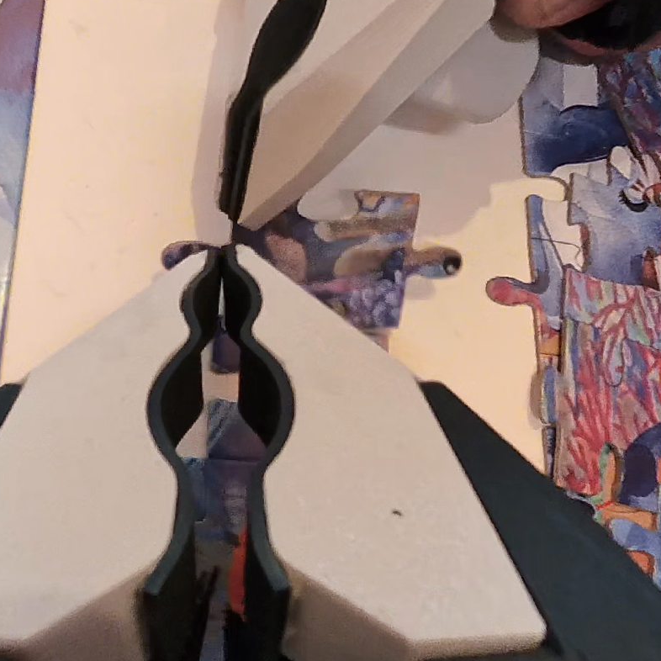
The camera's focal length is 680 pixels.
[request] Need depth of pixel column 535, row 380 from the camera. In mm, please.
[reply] Estimated at 198 millimeters.
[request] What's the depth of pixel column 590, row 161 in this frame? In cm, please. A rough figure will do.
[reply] It's roughly 23 centimeters from the lens.
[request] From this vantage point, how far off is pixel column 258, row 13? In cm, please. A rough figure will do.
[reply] Approximately 14 centimeters.
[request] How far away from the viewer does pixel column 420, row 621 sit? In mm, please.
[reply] The camera is 67 millimeters from pixel column 420, row 621.
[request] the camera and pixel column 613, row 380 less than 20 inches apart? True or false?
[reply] True
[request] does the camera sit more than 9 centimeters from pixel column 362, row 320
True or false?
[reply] True
